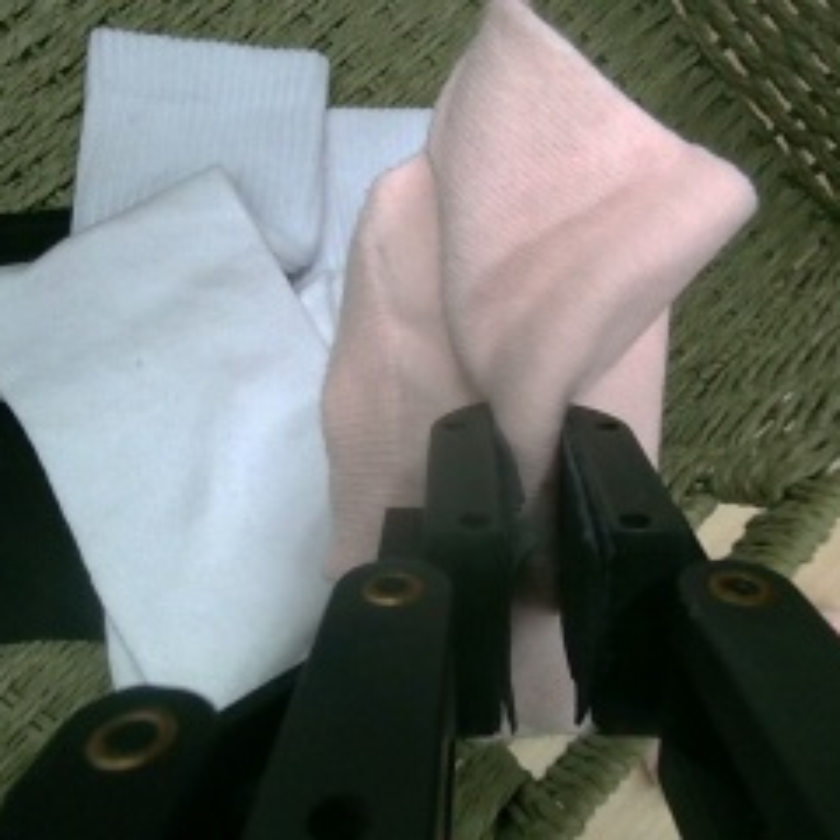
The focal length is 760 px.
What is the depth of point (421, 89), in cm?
25.5
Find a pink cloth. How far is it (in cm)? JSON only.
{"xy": [537, 236], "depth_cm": 11.1}
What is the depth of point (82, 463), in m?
0.20
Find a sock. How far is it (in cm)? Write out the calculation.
Position in the image: (197, 103)
Endpoints: (82, 137), (319, 163)
Span in the image = √((319 − 82)² + (163 − 137)²) = 238 px
True span ≈ 6.8 cm
Depth = focal length × true span / span in the image = 760 × 6.8 / 238 = 21.7 cm
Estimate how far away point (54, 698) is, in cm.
21.3
